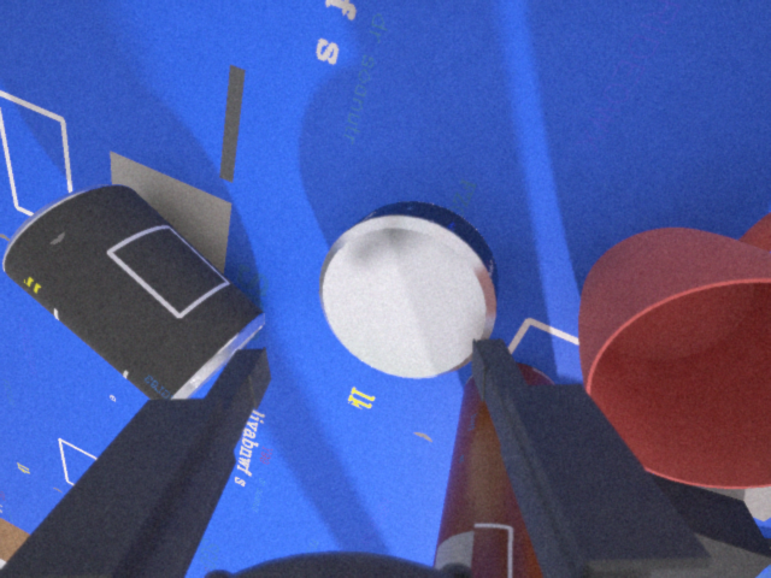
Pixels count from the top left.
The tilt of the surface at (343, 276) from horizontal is 0 degrees.
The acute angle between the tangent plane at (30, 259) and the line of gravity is 74 degrees.
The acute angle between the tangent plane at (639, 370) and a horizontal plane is 80 degrees.
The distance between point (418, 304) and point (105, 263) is 15cm.
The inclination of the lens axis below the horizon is 59 degrees.
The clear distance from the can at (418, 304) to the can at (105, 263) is 4cm.
